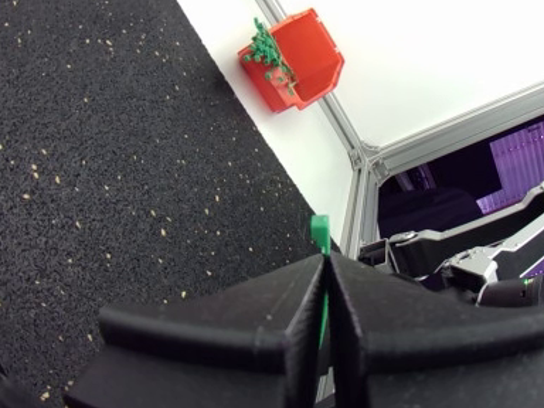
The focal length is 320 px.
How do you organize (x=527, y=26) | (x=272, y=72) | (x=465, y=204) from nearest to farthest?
(x=272, y=72) < (x=527, y=26) < (x=465, y=204)

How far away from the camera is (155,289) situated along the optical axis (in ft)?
0.854

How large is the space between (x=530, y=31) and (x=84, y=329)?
3.202 ft

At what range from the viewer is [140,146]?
0.295 metres

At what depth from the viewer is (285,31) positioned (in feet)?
2.064

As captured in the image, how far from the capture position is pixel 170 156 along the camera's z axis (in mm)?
325

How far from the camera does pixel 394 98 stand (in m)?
0.757

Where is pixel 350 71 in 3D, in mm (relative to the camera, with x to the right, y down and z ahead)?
(194, -338, 752)

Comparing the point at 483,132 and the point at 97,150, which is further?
the point at 483,132

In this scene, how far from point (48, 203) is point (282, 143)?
1.361 ft

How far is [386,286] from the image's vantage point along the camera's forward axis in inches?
2.60

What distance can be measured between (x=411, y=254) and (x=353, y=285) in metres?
0.467

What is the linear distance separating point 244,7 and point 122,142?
19.63 inches

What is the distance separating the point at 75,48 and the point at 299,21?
502 millimetres

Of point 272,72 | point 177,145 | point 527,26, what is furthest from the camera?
point 527,26

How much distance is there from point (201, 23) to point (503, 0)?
69.0 cm

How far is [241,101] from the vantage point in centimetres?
49.0

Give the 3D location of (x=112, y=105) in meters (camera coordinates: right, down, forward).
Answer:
(-0.158, -0.090, 0.275)

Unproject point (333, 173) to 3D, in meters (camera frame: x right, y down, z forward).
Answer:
(0.137, -0.068, 0.708)

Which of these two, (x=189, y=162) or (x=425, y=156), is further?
(x=425, y=156)

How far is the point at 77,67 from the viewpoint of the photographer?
246mm

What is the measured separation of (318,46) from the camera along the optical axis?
0.629 m

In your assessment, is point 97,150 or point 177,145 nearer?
point 97,150
